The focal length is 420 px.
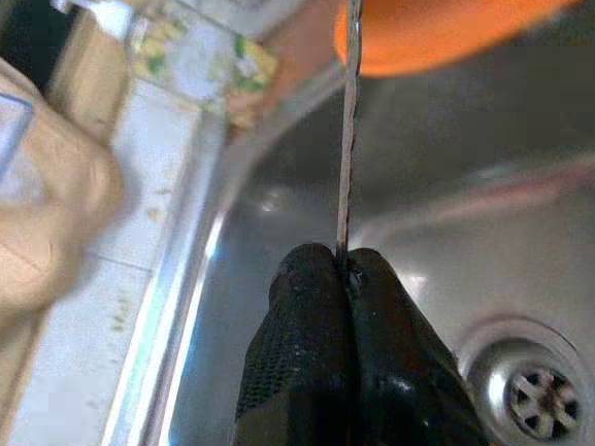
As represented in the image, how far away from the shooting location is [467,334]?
0.324 metres

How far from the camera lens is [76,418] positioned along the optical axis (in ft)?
1.291

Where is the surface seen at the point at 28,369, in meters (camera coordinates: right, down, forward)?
(-0.251, 0.137, 0.385)

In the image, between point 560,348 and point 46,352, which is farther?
point 46,352

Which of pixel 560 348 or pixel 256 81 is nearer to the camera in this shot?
pixel 560 348

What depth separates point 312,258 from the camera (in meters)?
0.084

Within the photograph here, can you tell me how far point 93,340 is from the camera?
16.12 inches

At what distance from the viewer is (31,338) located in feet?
1.287

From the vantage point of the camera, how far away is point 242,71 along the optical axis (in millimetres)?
379

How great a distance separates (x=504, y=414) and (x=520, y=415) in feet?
0.034

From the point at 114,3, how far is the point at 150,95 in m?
0.124

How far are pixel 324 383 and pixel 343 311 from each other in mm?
16

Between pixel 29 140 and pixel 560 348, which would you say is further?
pixel 29 140

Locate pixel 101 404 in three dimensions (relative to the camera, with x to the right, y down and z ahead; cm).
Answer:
(-19.2, 17.8, 40.5)

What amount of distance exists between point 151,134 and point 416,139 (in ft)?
0.984

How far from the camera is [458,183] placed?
33.1 cm

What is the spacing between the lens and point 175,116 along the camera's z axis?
0.479 m
